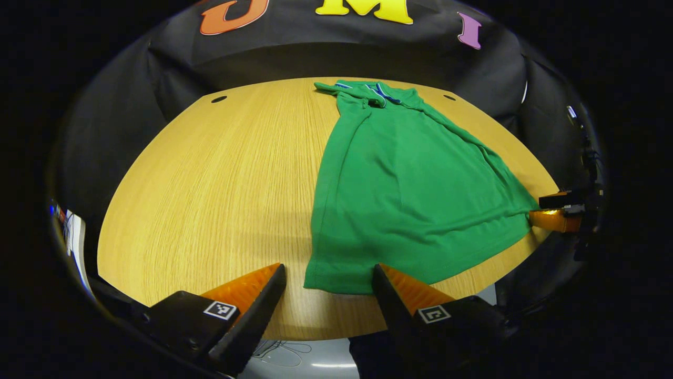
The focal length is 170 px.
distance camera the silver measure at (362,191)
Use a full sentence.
No silver measure in view, so I can't say.

Am I right that the green shirt at (410,184) is closer to the camera than pixel (366,83), or not? True or false?
True

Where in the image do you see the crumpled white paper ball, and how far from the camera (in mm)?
I can't answer that: there isn't a crumpled white paper ball in the photo.

Give a pixel on the table, and its distance along the optical axis in mm.
(221,179), 184 mm

